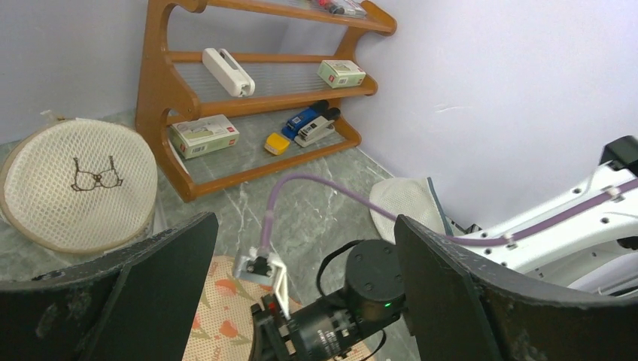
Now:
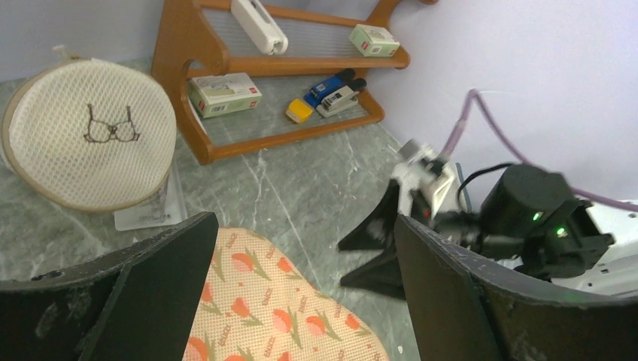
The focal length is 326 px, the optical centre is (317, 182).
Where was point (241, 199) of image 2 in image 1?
[224, 231]
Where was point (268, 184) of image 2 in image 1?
[250, 214]
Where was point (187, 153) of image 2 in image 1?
[172, 193]
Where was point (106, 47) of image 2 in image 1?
[93, 105]
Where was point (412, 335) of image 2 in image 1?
[403, 344]
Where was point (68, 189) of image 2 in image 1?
[59, 234]
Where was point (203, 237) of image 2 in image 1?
on the gripper
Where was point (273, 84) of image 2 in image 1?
[252, 121]
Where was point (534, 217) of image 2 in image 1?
moved
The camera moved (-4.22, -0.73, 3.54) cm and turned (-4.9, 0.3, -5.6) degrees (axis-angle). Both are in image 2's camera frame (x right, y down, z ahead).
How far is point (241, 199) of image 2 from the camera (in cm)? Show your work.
In image 1: (224, 231)
Lens distortion: small
Corrected for the turn = (224, 231) rotated by (4.9, -0.3, 5.6) degrees = (220, 194)
Parallax in x = 220 - 241 = -21 px
Pixels from centre = 220 - 317 = -97 px
Depth = (focal length * move right - pixels from centre * move ahead) / parallax = (326 * (-4.22) - (-97) * 3.54) / (-21) = (-1375.72 - (-343.38)) / (-21) = -1032.34 / (-21) = 49.2 cm
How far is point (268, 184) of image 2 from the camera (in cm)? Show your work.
In image 1: (250, 214)
Lens distortion: small
Corrected for the turn = (250, 214) rotated by (4.9, -0.3, 5.6) degrees = (247, 179)
Parallax in x = 247 - 268 = -21 px
Pixels from centre = 247 - 317 = -70 px
Depth = (focal length * move right - pixels from centre * move ahead) / parallax = (326 * (-4.22) - (-70) * 3.54) / (-21) = (-1375.72 - (-247.8)) / (-21) = -1127.92 / (-21) = 53.7 cm
